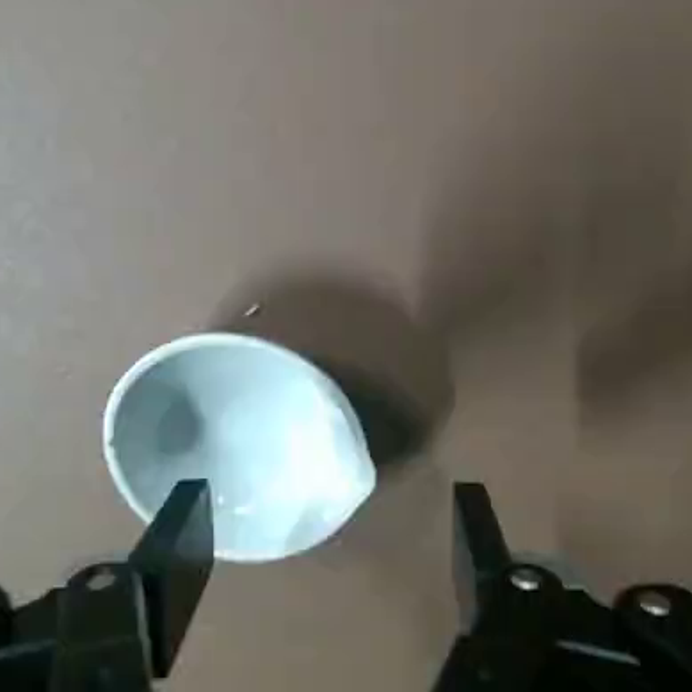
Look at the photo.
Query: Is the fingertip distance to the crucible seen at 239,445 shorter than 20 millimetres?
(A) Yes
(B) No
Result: B
